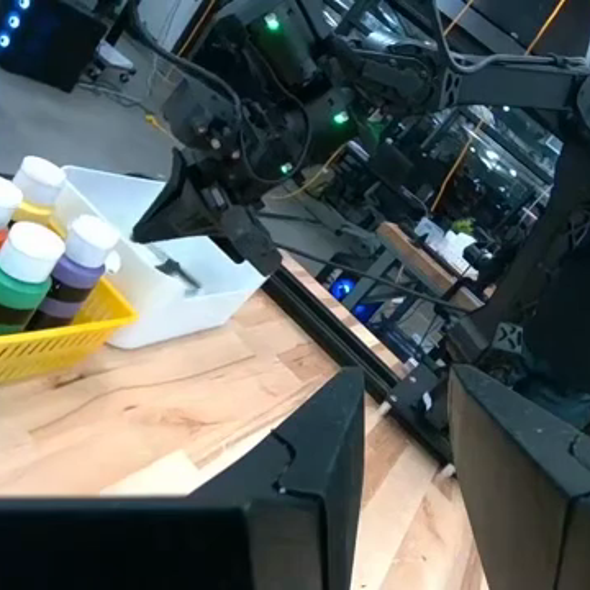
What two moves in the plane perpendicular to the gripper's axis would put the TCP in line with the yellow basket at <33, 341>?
19.7 centimeters left, 6.8 centimeters down
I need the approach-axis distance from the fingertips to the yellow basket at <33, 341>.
about 17.3 centimeters
